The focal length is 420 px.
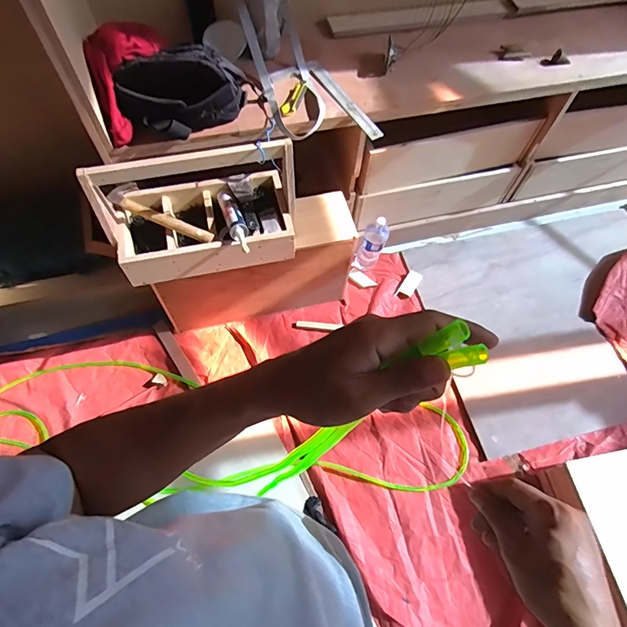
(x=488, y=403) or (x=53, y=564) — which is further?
(x=488, y=403)

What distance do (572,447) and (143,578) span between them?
1.473m

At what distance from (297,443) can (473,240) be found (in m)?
1.063

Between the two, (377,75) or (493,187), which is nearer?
(377,75)

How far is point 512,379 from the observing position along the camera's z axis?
1.419 metres

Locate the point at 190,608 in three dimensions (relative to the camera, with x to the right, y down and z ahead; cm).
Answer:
(-6.7, 16.0, 22.6)

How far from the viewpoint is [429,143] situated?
4.219ft

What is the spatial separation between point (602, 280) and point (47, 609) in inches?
74.12

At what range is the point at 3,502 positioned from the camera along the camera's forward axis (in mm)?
232

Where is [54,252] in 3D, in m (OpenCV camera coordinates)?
(-0.868, -0.204, 1.393)

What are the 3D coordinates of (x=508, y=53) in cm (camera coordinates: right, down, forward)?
(58.4, -77.7, 124.1)

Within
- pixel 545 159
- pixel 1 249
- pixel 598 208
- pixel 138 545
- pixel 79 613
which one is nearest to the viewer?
pixel 79 613

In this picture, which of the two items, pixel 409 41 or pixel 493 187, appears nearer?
pixel 409 41

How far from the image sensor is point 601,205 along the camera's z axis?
1746 millimetres

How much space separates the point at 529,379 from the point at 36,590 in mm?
1511

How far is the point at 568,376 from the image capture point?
1.429m

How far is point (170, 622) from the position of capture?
21.0cm

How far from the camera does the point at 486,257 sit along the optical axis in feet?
5.302

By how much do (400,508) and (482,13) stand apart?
5.106 ft

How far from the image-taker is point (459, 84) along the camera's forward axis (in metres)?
1.181

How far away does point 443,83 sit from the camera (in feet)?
3.845

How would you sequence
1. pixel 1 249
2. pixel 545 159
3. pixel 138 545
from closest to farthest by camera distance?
pixel 138 545 → pixel 1 249 → pixel 545 159

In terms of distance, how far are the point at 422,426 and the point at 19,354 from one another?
52.99 inches
